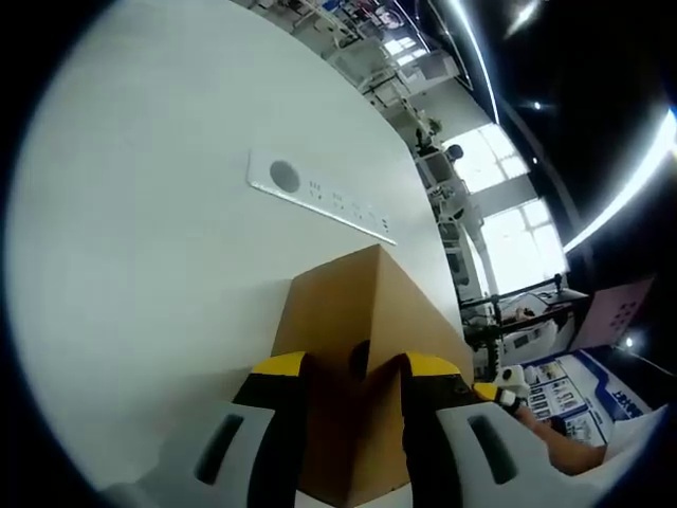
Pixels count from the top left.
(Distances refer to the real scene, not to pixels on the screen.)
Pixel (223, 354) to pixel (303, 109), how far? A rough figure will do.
364 millimeters.

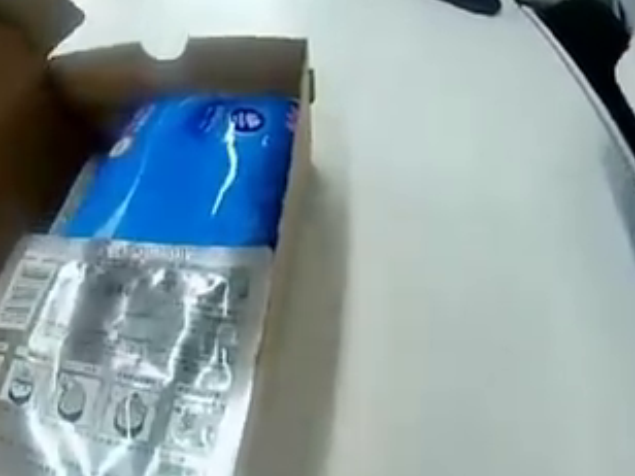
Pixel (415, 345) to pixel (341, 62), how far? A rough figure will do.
250 millimeters.

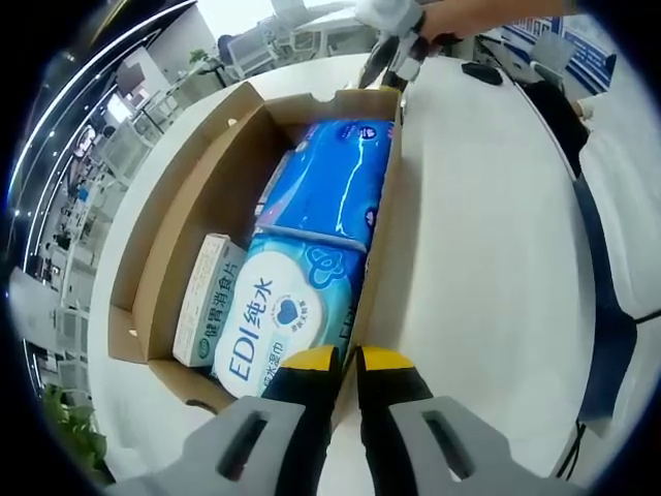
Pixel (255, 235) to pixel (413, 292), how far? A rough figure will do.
143 millimeters.

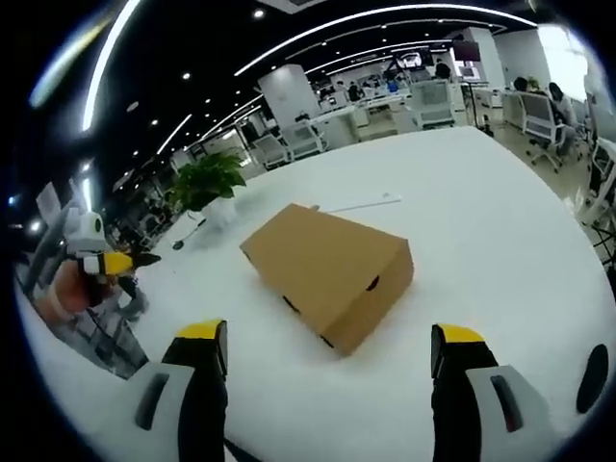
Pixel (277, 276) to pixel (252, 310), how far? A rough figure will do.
152 millimeters.

